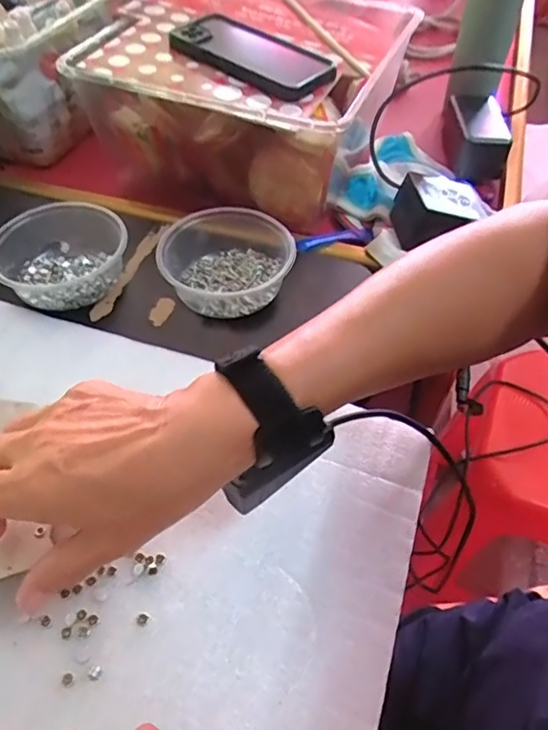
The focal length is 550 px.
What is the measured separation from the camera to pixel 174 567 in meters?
0.322

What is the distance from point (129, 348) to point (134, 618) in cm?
20.4

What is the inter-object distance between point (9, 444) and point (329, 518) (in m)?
0.190

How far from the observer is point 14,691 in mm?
281

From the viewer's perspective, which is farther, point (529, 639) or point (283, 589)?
point (529, 639)

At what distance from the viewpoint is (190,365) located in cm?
42.2

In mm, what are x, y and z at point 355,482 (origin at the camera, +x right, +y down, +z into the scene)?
(54, 77, 360)

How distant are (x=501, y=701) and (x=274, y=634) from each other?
15.2 cm

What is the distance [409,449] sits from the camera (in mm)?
378

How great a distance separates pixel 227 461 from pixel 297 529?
10.4 centimetres

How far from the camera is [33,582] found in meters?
0.272

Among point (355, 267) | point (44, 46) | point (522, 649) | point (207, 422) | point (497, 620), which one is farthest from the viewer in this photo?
point (44, 46)

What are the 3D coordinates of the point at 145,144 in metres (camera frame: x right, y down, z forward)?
(-0.135, -0.232, 0.575)

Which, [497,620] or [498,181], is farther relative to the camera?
[498,181]

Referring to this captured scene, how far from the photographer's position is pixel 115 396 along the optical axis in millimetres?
284

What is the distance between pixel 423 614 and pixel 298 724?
229 millimetres

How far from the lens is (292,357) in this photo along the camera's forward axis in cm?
26.7

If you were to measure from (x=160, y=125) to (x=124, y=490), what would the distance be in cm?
44.3

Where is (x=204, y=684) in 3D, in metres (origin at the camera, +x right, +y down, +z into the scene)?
(-0.036, 0.166, 0.285)

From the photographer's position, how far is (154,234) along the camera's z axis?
1.756 ft

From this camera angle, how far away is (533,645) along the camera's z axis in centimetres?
36.5

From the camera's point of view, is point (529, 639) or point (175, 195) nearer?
point (529, 639)

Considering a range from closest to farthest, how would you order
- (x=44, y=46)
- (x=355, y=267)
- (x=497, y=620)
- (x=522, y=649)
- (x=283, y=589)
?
(x=283, y=589) → (x=522, y=649) → (x=497, y=620) → (x=355, y=267) → (x=44, y=46)
